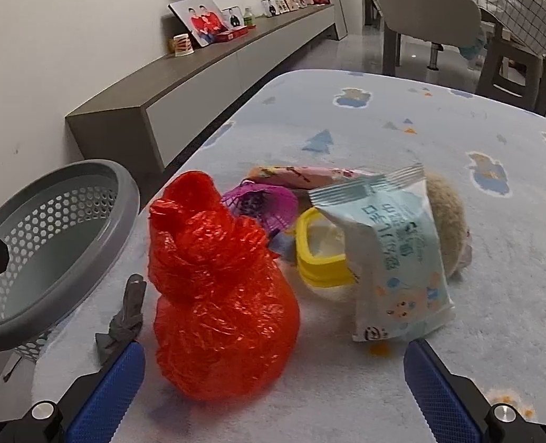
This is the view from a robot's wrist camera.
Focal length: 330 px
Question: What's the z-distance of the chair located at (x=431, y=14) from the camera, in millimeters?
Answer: roughly 802 millimeters

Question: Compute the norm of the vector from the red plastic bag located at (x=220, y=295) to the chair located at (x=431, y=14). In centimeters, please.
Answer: roughly 111.1 centimeters

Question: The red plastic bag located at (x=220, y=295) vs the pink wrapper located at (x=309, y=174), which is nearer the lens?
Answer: the red plastic bag

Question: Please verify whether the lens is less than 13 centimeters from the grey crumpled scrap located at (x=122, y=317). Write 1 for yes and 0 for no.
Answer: 0

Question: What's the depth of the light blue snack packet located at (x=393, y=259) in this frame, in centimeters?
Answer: roughly 15.7 centimeters

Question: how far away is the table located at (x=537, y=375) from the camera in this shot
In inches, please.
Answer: roughly 5.8 inches

